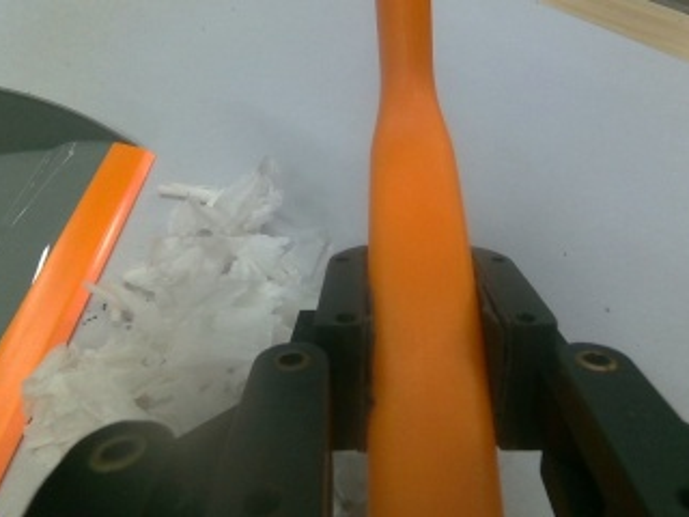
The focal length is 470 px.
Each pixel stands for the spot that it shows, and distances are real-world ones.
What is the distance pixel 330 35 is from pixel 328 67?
3.0 cm

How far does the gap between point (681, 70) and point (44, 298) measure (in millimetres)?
324

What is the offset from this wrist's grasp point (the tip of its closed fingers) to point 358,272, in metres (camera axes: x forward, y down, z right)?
(-0.013, -0.003, -0.013)

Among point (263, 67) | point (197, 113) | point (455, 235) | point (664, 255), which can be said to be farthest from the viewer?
point (263, 67)

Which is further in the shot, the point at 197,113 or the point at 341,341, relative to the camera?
the point at 197,113

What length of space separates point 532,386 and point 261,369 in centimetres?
4.4

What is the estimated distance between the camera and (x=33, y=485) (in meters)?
0.138

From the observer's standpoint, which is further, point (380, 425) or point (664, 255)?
point (664, 255)

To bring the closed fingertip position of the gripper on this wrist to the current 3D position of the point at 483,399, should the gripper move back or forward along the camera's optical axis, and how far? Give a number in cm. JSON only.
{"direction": "back", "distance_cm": 3.3}

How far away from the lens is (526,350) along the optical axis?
0.243 ft

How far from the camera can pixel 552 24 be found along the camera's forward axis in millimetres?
271

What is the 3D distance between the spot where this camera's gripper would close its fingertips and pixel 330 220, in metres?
0.084

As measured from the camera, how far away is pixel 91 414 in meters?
0.137

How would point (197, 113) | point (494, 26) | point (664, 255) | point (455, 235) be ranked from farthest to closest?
point (494, 26) → point (197, 113) → point (664, 255) → point (455, 235)

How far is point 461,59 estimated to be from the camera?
25.2 cm

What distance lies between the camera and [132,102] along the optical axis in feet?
0.765

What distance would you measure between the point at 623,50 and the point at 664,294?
165 millimetres

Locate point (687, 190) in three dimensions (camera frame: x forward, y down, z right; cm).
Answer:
(19.6, -3.0, 15.3)

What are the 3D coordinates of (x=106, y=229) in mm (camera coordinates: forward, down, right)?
(188, -11, -92)

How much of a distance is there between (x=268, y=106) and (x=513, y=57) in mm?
138

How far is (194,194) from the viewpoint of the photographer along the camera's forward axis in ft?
0.651

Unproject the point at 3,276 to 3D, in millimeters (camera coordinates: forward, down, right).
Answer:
(178, 7, -124)

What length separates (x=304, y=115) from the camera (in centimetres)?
22.6

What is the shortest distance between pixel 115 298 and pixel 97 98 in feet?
0.392

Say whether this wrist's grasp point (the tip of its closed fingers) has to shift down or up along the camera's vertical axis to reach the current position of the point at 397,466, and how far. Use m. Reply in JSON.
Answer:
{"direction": "down", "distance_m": 0.027}

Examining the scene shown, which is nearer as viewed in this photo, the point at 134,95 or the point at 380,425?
the point at 380,425

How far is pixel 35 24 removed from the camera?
272 millimetres
